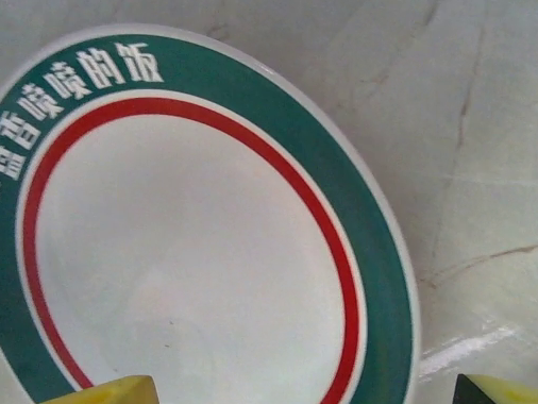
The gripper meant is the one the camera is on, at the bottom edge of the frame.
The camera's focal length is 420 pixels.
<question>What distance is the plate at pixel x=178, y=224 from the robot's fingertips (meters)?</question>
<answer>0.085 m</answer>
